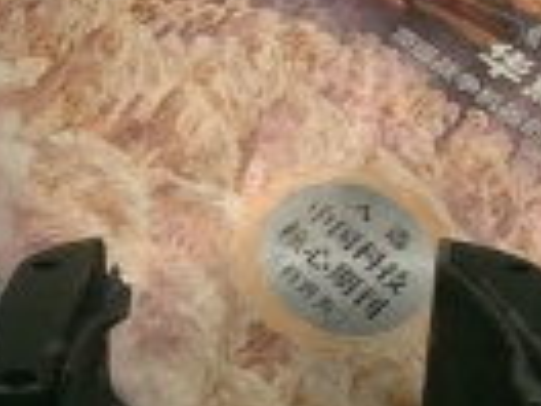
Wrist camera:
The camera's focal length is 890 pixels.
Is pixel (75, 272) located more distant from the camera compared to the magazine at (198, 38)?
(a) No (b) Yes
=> a
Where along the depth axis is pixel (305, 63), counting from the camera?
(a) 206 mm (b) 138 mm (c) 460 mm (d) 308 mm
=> b
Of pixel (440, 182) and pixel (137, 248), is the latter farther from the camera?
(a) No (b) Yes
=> a
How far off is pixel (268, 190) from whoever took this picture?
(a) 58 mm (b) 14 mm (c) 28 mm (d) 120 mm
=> d
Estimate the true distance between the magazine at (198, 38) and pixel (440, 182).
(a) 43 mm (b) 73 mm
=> a
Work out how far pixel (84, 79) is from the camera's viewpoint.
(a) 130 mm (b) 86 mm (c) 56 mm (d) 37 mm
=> a
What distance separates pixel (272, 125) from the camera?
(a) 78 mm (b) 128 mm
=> b
